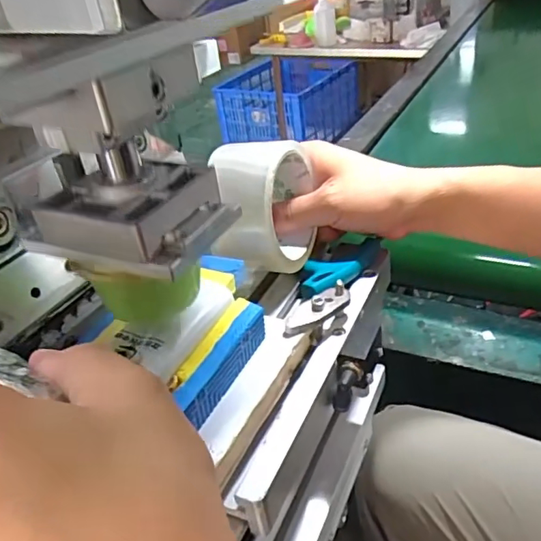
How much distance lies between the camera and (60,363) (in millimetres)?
208

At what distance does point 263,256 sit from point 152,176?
0.435ft

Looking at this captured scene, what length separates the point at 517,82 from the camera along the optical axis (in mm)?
1684

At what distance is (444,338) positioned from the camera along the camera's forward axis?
65.3 centimetres

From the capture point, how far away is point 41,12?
15.0 centimetres

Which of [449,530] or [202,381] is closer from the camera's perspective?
[202,381]

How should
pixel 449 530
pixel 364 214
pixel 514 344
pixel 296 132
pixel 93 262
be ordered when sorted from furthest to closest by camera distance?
1. pixel 296 132
2. pixel 514 344
3. pixel 449 530
4. pixel 364 214
5. pixel 93 262

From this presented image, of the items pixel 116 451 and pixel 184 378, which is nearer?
pixel 116 451

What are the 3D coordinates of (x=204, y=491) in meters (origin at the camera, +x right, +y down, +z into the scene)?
(-0.020, 0.066, 0.163)

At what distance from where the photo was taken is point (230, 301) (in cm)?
32.3

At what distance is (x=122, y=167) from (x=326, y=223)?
0.624ft

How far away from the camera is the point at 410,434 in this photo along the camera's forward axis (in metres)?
0.47

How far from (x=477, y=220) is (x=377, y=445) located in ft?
0.71

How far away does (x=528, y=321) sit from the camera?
2.090 ft

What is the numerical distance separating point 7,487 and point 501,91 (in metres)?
1.86

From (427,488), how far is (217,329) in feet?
0.84

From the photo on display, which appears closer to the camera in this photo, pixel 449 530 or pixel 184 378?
pixel 184 378

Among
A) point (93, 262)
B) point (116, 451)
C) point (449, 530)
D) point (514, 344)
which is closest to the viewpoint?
point (116, 451)

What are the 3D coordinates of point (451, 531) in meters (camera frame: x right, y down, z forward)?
(0.149, 0.214, 0.434)

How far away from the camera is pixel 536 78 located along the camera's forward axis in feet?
5.50

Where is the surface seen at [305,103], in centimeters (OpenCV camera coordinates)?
(15.9, -74.5, 233.7)

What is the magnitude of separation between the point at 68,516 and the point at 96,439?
22mm

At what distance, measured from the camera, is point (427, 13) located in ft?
5.71
